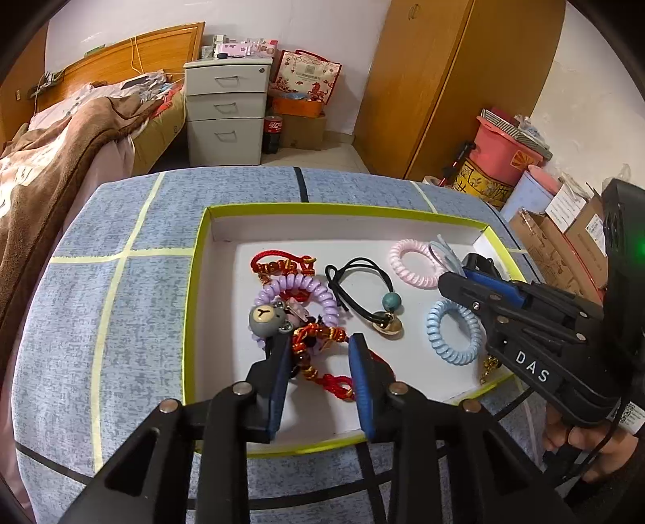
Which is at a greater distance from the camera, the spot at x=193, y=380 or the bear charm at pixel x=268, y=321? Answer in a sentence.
Of the pair the spot at x=193, y=380 and the bear charm at pixel x=268, y=321, the one farther out is the bear charm at pixel x=268, y=321.
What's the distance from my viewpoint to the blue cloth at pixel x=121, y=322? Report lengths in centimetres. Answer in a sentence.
From the lens, the blue cloth at pixel x=121, y=322 is about 12.1 centimetres away.
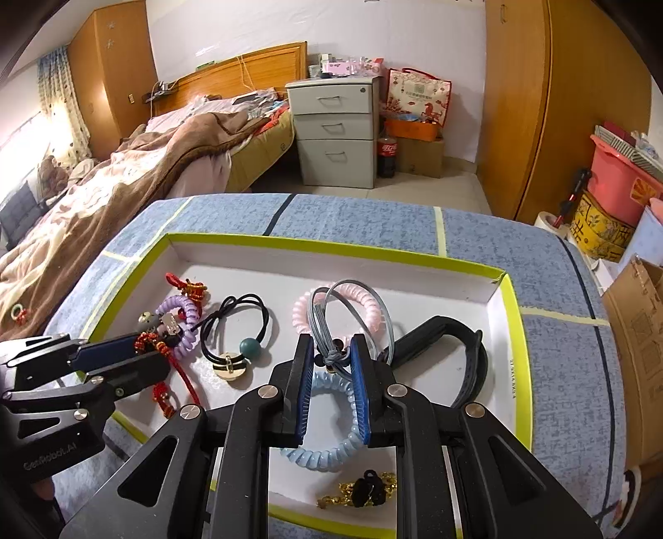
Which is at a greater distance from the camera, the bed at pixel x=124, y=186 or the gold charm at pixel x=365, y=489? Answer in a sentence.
Of the pair the bed at pixel x=124, y=186 and the gold charm at pixel x=365, y=489, the one farther out is the bed.
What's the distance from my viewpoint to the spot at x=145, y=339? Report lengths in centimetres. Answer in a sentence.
From the lens, the spot at x=145, y=339 is about 13.4 centimetres away.
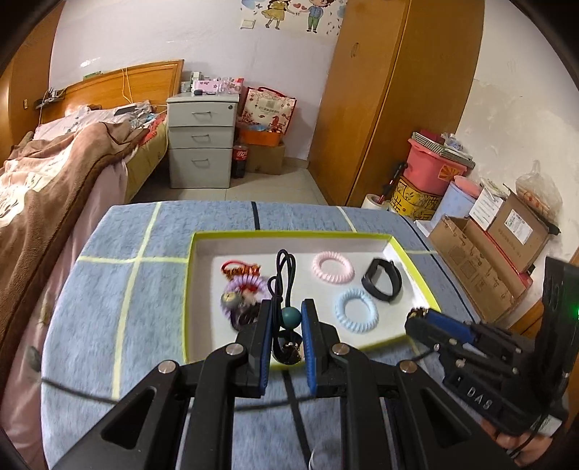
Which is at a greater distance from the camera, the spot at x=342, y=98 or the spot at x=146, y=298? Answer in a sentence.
Of the pair the spot at x=342, y=98 and the spot at x=146, y=298, the one farther out is the spot at x=342, y=98.
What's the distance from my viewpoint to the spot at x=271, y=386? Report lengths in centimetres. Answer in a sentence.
From the lens, the spot at x=271, y=386 is about 16.3 centimetres away.
